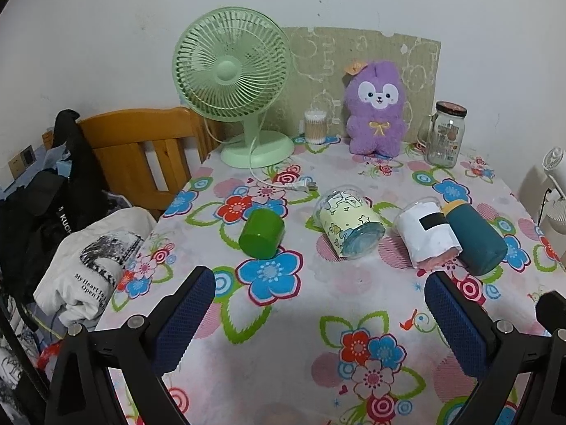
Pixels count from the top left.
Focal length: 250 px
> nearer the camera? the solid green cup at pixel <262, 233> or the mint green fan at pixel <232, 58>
The solid green cup.
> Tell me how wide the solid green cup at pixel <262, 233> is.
Around 1.9 inches.
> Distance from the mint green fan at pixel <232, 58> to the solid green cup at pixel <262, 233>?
Around 11.2 inches.
